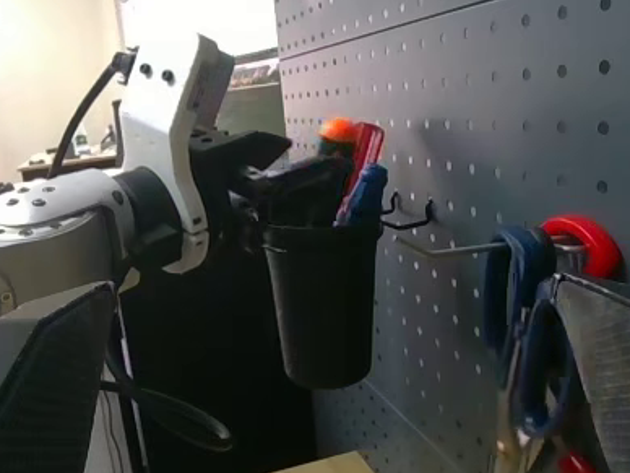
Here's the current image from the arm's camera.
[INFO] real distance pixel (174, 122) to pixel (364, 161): 137 mm
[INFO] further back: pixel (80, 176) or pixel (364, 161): Pixel (364, 161)
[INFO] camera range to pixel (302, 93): 598 mm
